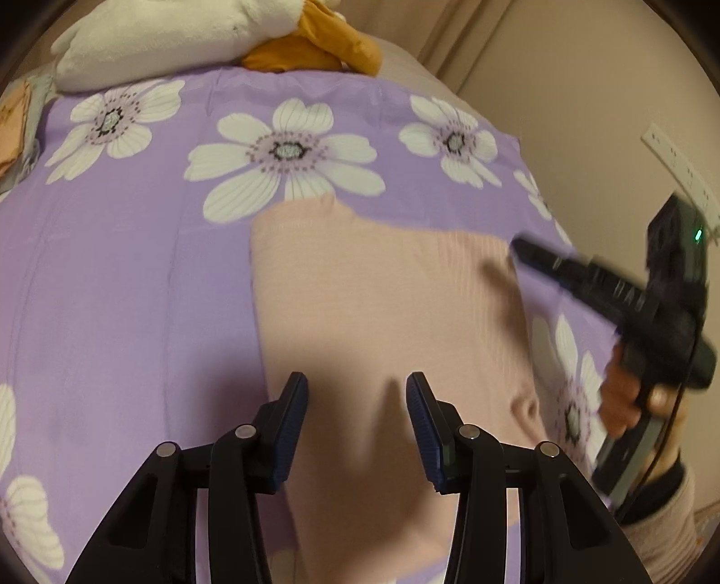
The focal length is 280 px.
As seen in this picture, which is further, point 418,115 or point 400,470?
point 418,115

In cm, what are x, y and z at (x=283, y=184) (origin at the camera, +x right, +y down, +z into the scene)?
(-7.8, -11.1, 26.2)

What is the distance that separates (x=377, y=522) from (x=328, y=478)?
0.03m

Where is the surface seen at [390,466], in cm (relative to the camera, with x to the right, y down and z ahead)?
(1.6, 8.7, 12.0)

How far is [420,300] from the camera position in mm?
183

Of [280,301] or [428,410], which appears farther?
[280,301]

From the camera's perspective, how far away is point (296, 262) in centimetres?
16.7

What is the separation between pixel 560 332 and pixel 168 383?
0.40 meters

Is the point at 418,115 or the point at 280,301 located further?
the point at 418,115

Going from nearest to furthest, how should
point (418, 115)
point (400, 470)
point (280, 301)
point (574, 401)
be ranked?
point (400, 470) < point (280, 301) < point (574, 401) < point (418, 115)

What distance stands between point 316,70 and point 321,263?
15.98 inches

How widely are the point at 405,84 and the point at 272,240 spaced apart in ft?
1.99

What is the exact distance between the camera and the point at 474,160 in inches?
19.18

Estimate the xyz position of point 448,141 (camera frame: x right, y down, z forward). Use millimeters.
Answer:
(165, -286, 454)

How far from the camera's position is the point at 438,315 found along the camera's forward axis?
0.18 m

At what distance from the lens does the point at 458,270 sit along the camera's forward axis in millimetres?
208

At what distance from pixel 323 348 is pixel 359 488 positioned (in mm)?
76

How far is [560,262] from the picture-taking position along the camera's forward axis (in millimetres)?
148

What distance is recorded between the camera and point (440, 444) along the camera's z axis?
69mm

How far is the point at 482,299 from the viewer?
20.2cm

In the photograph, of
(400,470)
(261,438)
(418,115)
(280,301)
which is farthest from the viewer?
(418,115)

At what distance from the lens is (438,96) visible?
1.849 feet

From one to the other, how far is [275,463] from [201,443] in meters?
0.10
